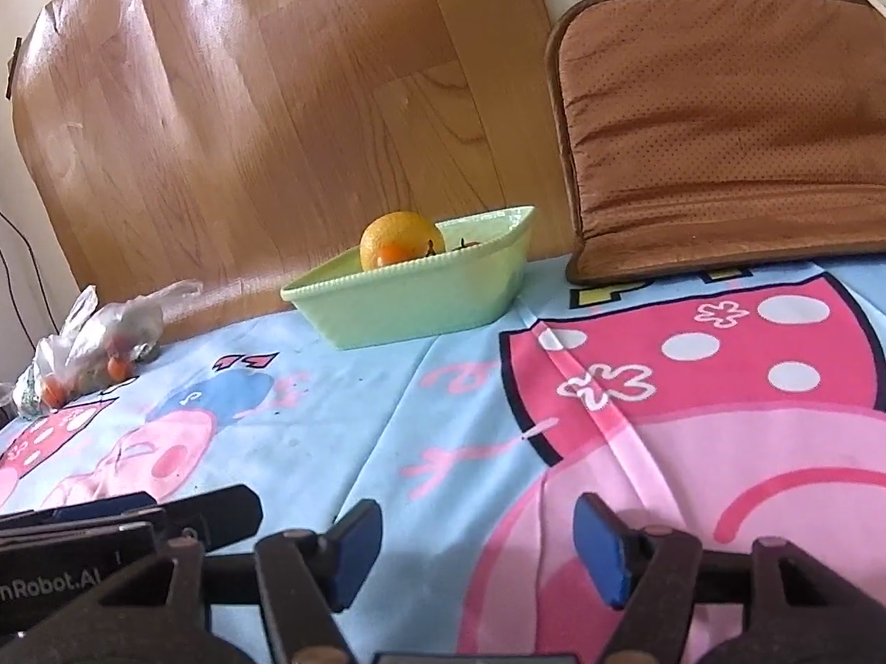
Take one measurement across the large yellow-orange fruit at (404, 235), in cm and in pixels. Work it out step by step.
Real size ≈ 6.0 cm
Edges: (358, 248), (436, 227)
Size in the image = sqrt((436 - 358)^2 + (248 - 227)^2) = 81 px
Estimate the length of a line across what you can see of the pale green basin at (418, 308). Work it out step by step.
Real size ≈ 15.6 cm
Edges: (299, 310), (525, 259)
Size in the image = sqrt((525 - 299)^2 + (310 - 259)^2) = 232 px
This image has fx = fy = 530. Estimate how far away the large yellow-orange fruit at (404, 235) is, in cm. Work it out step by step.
Depth = focal length * real size / size in the image = 530 * 6.0 / 81 = 39.3 cm
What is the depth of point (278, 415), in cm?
29.3
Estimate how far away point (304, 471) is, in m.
0.23
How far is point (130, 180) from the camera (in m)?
0.53
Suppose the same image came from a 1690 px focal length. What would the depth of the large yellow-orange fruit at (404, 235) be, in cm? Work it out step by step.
Depth = focal length * real size / size in the image = 1690 * 6.0 / 81 = 125.2 cm
